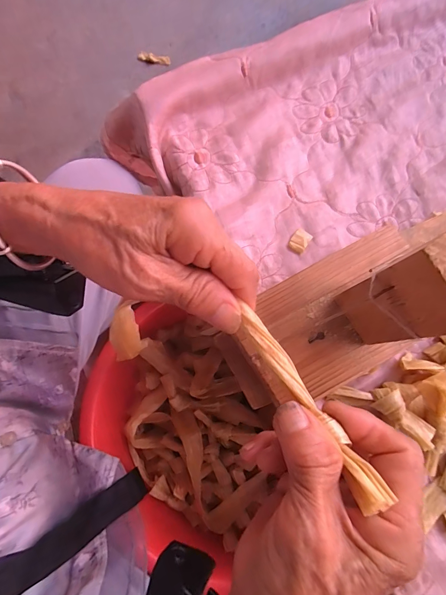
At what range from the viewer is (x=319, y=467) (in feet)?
0.469

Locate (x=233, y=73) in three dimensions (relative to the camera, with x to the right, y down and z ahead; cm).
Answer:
(1.0, -21.1, 31.0)

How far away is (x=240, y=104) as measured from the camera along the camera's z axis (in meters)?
0.326

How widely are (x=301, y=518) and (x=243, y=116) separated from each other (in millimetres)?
328

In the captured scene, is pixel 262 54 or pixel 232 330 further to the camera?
pixel 262 54

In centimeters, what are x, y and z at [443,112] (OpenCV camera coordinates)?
(22.3, -18.8, 33.4)

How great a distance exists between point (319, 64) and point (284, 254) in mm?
206

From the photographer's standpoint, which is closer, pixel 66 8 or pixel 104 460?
pixel 104 460

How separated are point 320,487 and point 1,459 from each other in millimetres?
219

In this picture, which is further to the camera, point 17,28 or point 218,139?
point 17,28

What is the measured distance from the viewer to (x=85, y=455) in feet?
1.052

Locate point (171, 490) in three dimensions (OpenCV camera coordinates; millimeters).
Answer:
(-63, 237, 403)

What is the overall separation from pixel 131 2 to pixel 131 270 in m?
1.017

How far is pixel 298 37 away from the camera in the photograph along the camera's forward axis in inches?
12.57

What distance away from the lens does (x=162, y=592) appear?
0.185 metres

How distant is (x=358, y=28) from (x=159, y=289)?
355mm

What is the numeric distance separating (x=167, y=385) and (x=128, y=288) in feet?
0.884

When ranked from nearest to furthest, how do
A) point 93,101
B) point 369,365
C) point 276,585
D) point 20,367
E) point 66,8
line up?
point 276,585, point 369,365, point 20,367, point 93,101, point 66,8

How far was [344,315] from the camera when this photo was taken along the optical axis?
0.244 metres

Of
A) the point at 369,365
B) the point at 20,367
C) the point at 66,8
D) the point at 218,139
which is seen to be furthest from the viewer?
the point at 66,8

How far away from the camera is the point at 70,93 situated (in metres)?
0.738

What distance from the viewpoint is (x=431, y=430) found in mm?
245

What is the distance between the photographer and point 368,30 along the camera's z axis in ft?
1.088
